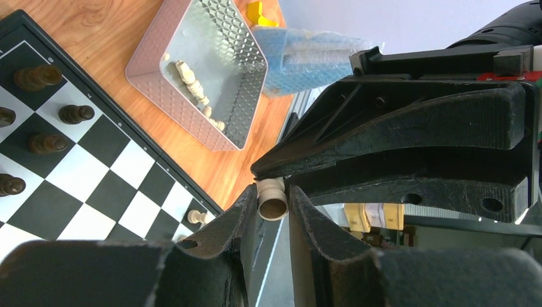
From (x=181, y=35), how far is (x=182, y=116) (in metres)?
0.11

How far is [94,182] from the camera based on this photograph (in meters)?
0.24

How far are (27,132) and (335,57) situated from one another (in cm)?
39.6

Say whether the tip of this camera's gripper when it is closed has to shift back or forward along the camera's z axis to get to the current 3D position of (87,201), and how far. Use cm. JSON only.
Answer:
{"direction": "forward", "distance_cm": 8.2}

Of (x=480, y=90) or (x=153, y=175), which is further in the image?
(x=153, y=175)

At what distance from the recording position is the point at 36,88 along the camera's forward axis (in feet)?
0.64

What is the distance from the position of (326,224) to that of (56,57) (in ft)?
0.80

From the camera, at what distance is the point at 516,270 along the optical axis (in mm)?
33

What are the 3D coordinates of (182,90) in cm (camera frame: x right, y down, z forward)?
(-11.9, -8.4, 35.2)

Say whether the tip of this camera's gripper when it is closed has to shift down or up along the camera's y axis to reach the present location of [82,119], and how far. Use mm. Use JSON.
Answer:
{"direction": "up", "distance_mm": 45}

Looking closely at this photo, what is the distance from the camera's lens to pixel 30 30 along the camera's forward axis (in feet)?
0.65

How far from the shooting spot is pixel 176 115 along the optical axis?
1.083 ft

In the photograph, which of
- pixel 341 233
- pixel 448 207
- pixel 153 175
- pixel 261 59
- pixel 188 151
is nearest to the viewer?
pixel 341 233

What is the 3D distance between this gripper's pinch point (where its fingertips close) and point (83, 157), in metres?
0.18

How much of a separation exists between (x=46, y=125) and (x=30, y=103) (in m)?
0.02

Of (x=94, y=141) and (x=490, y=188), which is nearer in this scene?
(x=490, y=188)

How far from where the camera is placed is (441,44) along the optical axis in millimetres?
657

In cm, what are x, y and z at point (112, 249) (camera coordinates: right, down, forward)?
(-2.0, 1.1, 3.4)

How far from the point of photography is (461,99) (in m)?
0.10

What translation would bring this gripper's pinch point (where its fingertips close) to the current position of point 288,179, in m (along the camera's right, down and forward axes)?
(0.009, -0.004, 0.016)

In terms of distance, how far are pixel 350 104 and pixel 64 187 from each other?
0.738ft

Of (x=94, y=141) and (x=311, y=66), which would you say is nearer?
(x=94, y=141)

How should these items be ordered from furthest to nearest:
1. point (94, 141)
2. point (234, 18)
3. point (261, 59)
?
point (261, 59)
point (234, 18)
point (94, 141)

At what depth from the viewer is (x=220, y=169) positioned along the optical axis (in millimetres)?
427

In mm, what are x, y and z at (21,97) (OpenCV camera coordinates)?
(-180, -41, 193)

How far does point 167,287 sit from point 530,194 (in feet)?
0.48

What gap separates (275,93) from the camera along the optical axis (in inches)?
20.88
